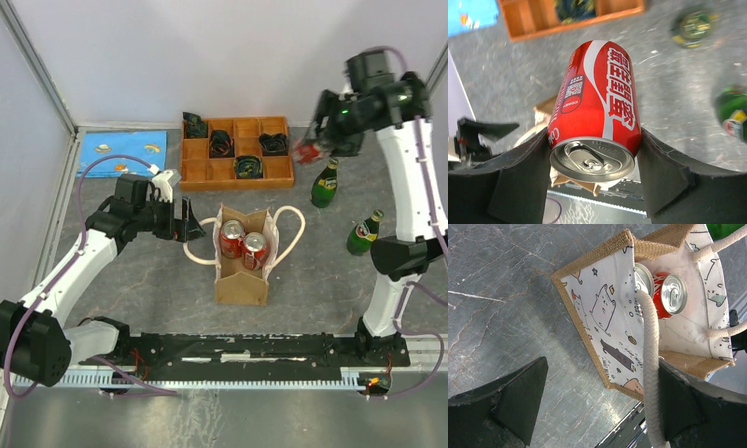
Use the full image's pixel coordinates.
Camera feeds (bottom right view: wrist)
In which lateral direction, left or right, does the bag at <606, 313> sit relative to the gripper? Right
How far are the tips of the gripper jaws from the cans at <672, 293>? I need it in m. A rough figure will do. 0.15 m
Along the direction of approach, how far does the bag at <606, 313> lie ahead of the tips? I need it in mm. 70 mm
